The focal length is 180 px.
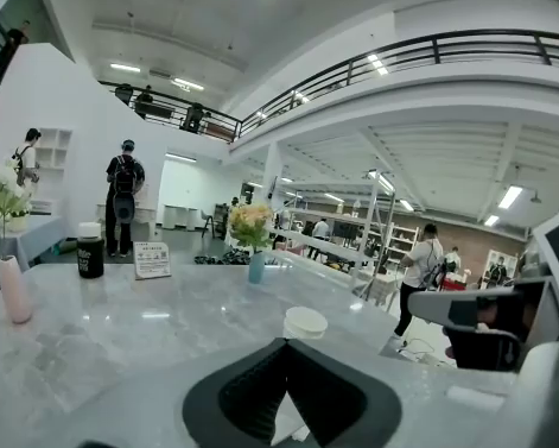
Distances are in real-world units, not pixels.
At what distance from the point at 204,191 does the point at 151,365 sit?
5.578m

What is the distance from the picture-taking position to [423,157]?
104.93 inches

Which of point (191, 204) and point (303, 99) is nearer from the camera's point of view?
point (303, 99)

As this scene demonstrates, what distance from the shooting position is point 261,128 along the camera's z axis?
3.726 m

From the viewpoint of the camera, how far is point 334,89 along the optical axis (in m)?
2.642

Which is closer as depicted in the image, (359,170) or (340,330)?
(340,330)

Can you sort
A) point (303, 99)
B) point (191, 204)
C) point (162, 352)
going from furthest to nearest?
point (191, 204)
point (303, 99)
point (162, 352)

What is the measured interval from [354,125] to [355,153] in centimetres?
148.1

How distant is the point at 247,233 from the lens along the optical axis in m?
0.617

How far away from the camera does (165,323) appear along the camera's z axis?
31.5 cm

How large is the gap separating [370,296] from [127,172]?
3.930 meters

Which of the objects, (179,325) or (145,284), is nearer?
(179,325)

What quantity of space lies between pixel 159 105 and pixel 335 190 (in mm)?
4964

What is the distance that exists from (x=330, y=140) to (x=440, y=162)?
6.826ft

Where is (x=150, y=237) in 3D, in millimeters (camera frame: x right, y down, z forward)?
(-2301, 170, 2827)

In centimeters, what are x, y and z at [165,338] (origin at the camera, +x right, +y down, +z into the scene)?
(-22.6, 21.3, 27.3)

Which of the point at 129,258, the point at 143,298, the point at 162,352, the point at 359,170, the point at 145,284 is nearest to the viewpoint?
the point at 162,352

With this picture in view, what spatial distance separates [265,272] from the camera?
2.611 ft

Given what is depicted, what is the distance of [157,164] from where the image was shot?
10.034ft

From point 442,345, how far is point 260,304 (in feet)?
10.282

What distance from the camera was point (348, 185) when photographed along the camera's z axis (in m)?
2.258

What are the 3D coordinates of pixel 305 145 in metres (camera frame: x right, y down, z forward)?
(0.558, -1.739, 3.854)

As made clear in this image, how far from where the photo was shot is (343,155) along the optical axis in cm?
379.0
